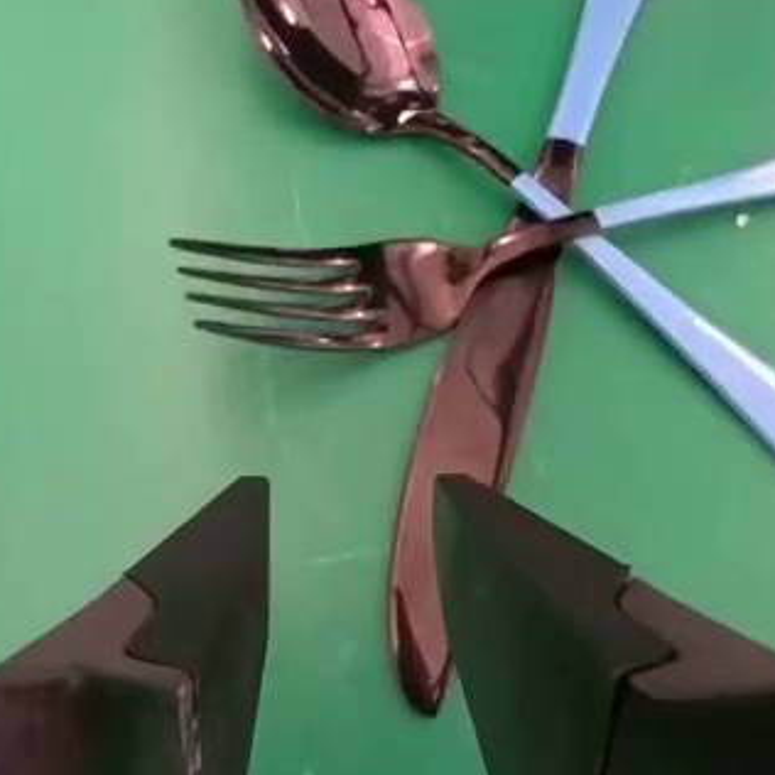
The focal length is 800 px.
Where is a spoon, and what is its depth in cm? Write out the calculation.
Pixel: (342, 30)
Edge pixels: (335, 118), (433, 36)
Size in pixels = √((433 − 335)² + (118 − 36)²) = 128 px
True size ≈ 3.2 cm
Depth = focal length × true size / size in pixels = 800 × 3.2 / 128 = 20.0 cm
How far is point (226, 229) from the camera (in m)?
0.18
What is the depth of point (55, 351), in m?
0.17
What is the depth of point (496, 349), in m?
0.17
